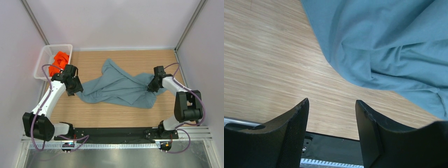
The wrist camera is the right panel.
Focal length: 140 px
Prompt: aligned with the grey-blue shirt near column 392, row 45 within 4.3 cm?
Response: no

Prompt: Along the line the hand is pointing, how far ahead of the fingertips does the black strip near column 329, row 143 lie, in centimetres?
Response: Still 3.6 cm.

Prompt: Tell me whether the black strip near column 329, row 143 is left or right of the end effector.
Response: My answer: left.

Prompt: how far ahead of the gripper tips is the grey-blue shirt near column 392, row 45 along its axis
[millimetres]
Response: It's 113 mm.

